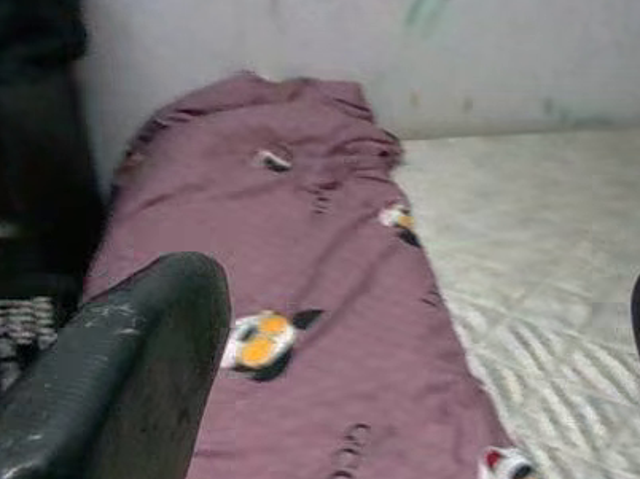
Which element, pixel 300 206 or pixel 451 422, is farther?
pixel 300 206

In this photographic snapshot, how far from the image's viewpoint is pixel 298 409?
629mm

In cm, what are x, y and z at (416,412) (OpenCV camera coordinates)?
(9.1, 16.5, 60.7)

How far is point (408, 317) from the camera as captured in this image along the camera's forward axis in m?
0.749

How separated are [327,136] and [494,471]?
2.448 ft

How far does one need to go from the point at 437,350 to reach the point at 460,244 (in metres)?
0.283

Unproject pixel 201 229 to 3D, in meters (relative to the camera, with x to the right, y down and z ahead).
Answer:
(-0.165, -0.013, 0.936)

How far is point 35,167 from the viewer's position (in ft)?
3.385

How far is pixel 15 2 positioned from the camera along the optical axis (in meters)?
0.897

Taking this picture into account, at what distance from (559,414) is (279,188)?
57.1 cm

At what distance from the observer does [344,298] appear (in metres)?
0.783

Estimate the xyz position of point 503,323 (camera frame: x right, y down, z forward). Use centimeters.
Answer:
(22.0, 10.2, 75.9)

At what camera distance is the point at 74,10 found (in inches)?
38.79

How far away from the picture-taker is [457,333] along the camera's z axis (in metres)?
0.748

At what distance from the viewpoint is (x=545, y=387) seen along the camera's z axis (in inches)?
25.79

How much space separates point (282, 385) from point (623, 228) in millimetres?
608

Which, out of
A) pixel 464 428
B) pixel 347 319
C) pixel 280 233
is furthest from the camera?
pixel 280 233

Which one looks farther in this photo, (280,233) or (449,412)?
(280,233)

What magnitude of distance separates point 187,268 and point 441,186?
1.063 m

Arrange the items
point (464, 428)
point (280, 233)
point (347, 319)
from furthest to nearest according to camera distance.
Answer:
point (280, 233) → point (347, 319) → point (464, 428)

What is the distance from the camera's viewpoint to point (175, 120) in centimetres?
122.0

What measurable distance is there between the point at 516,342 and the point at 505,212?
13.94 inches

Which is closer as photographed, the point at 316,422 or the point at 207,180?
the point at 316,422
